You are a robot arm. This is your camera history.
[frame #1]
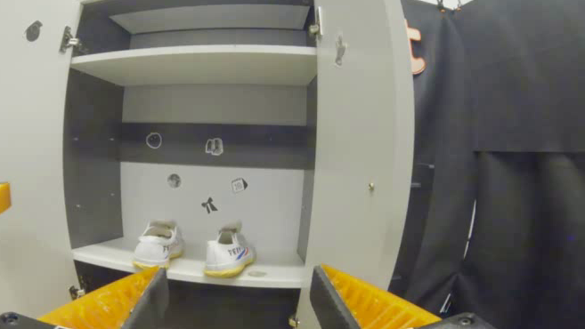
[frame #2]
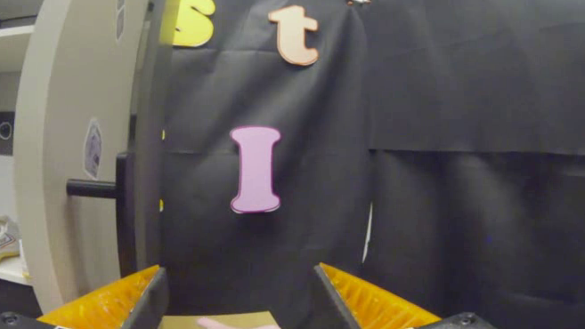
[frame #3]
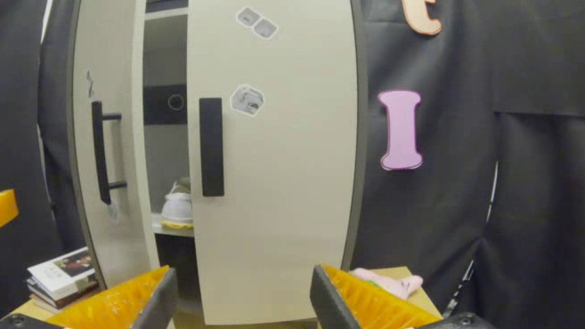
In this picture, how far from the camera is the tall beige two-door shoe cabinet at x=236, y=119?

~0.378 m.

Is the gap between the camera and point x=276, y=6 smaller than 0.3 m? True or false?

False.

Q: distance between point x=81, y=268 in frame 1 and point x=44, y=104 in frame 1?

~0.384 m.

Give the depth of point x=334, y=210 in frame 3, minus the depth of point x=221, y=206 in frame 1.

-0.260 m.

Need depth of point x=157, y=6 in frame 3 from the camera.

~0.617 m.

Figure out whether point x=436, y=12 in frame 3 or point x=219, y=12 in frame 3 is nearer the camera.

Point x=219, y=12 in frame 3.

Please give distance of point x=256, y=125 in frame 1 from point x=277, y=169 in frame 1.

~0.133 m.

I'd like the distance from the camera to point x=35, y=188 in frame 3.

~0.806 m.

